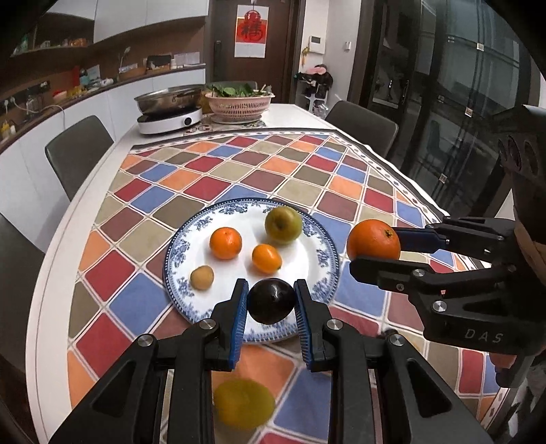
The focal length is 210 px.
### Suppose a pointer is wrongly resting on the small tan fruit near (201, 278) instead of the green apple. To fix it, should it slide left or right in the picture?
Right

### In standard pixel coordinates, does the green apple have a larger x-coordinate than the small tan fruit near (201, 278)?
Yes

### Would recording the width of the green apple in place of the width of the small tan fruit near (201, 278) overestimate or underestimate the true width of the small tan fruit near (201, 278)?
Overestimate

